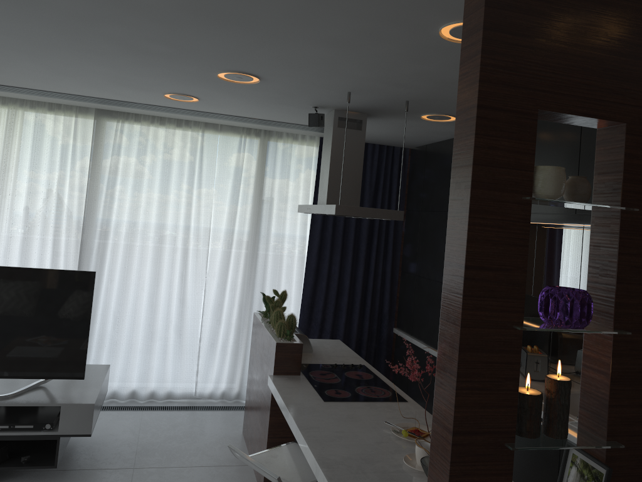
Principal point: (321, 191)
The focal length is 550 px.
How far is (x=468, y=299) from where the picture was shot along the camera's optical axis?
4.48ft

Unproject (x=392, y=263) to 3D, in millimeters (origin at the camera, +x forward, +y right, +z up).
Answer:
(5540, 718, -723)

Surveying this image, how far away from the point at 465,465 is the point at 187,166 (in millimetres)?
4197

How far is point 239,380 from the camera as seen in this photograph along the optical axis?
5192 millimetres

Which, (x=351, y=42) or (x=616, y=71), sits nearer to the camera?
(x=616, y=71)

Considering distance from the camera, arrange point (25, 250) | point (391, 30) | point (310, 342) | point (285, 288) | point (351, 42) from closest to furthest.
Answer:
point (391, 30) < point (351, 42) < point (310, 342) < point (25, 250) < point (285, 288)

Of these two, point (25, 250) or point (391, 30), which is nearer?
point (391, 30)

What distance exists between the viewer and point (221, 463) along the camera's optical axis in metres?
3.88

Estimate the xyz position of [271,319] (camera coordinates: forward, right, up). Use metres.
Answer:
(3.69, -0.33, -0.85)

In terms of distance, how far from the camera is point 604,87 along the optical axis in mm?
1482

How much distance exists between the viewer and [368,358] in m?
5.48

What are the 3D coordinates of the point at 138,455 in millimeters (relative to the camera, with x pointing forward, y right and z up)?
(3894, -1285, -1853)

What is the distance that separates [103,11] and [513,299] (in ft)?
6.46

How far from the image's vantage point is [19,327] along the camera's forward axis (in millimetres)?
3522

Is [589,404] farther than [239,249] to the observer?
No

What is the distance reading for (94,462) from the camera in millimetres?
3736

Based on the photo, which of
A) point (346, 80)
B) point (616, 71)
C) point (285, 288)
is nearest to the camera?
point (616, 71)

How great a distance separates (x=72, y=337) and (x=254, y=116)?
2112 mm

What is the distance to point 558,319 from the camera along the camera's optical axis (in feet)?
4.68

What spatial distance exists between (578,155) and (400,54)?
1.37 metres

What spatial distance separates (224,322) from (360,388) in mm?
2142

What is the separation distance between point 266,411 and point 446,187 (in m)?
2.34

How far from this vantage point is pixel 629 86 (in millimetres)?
1503
